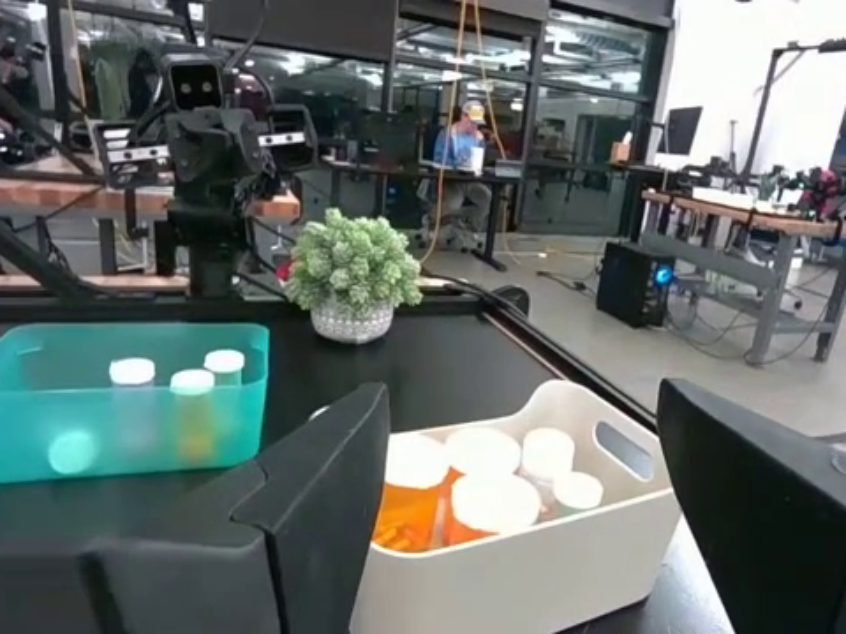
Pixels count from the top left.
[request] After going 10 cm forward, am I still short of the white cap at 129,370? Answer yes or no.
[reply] Yes
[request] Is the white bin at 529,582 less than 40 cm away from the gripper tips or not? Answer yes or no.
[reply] Yes
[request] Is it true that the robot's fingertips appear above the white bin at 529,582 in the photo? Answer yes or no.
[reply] Yes
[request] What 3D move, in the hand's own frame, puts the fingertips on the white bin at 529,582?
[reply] Right 1.2 cm, down 15.4 cm, forward 10.9 cm
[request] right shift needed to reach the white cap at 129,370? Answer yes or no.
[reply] No
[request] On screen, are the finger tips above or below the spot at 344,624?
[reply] Above
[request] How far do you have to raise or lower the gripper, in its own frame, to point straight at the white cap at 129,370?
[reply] Down 11.7 cm
